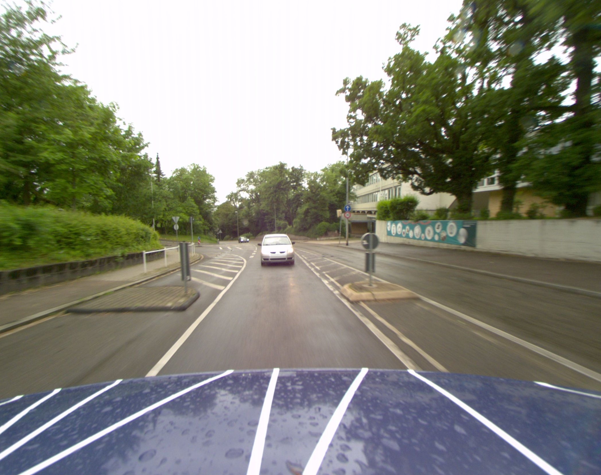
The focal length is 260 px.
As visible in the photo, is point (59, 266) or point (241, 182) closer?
point (59, 266)

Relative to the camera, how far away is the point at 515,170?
11.9m

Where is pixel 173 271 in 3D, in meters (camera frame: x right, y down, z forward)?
(-5.88, 1.58, 11.54)

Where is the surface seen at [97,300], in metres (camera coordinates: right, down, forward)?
(-5.32, 1.65, 6.36)

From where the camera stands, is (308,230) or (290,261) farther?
(308,230)

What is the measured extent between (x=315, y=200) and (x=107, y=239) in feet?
114

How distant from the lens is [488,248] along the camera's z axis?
552 inches

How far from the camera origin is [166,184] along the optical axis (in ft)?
147

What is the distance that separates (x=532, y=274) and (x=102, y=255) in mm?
15489

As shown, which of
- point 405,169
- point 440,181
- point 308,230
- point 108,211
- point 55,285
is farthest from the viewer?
point 308,230

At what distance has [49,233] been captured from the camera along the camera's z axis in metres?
7.69

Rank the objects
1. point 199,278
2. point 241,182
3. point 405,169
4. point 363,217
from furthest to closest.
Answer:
point 241,182, point 363,217, point 405,169, point 199,278

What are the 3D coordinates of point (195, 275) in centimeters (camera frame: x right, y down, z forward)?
(-450, 161, 1066)

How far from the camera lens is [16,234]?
21.7 feet

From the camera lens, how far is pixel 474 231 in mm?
14934

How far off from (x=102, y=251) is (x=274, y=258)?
7432mm

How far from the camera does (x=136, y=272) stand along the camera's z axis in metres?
10.8

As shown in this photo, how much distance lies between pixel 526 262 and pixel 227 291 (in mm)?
11691

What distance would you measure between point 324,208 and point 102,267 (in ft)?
119

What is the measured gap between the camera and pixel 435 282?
27.2ft

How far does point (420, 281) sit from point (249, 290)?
5314 mm

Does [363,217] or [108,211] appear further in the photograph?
[363,217]

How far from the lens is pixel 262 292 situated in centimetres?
757
